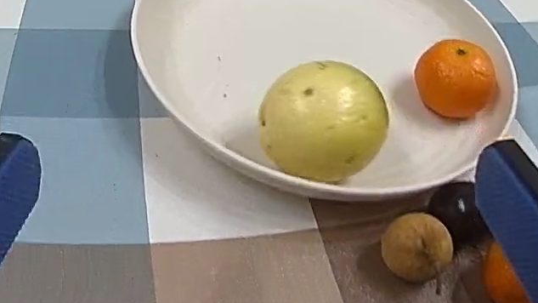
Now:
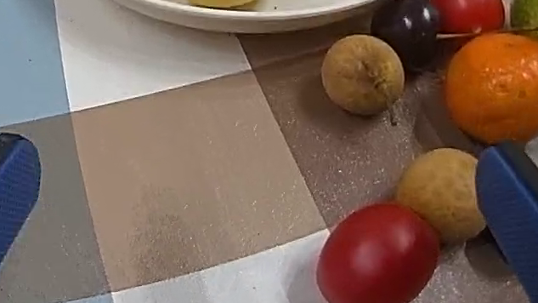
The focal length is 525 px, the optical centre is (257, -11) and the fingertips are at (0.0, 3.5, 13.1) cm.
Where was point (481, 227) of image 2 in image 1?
out of view
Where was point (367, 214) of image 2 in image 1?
out of view
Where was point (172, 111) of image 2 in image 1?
[243, 256]
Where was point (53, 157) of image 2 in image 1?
[130, 280]
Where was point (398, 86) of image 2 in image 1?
[447, 262]
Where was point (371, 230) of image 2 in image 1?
out of view
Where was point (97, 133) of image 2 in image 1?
[172, 265]
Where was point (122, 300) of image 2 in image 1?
out of view
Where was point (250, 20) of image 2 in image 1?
[326, 190]
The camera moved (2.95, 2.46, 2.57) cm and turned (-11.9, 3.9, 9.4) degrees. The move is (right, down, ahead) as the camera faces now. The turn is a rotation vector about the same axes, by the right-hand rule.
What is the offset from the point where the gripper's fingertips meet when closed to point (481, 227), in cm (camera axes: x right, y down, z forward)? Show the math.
Same point in image 1: out of view, so can't triangulate
Estimated depth ≈ 15.2 cm
Right of the camera ≈ 7.6 cm
Down from the camera ≈ 8.0 cm
From the fingertips = (right, down, depth) - fingertips = (7.6, 8.0, 15.2) - (0.0, 3.5, 13.1) = (7.6, 4.5, 2.1) cm
Is that point where the fingertips would close? no
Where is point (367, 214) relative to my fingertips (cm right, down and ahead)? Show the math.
Same point in image 1: out of view, so can't triangulate
Estimated depth ≈ 15.0 cm
Right of the camera ≈ 3.4 cm
Down from the camera ≈ 7.0 cm
From the fingertips = (right, down, depth) - fingertips = (3.4, 7.0, 15.0) - (0.0, 3.5, 13.1) = (3.4, 3.5, 1.9) cm
Is that point where the fingertips would close? no
